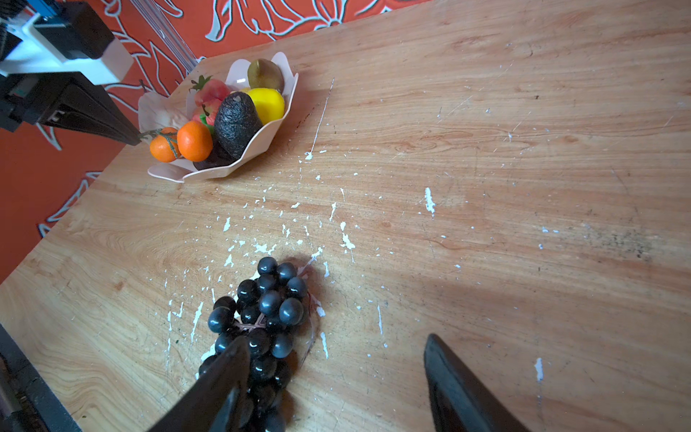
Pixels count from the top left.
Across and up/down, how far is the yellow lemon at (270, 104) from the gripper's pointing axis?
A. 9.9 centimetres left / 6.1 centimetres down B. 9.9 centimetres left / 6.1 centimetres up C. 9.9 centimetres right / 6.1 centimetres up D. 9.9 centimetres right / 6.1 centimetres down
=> B
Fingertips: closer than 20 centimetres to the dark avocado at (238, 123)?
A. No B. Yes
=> A
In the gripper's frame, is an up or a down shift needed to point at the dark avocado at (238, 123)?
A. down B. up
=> B
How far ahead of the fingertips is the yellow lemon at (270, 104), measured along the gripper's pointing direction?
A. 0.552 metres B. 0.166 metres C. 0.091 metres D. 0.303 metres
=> D
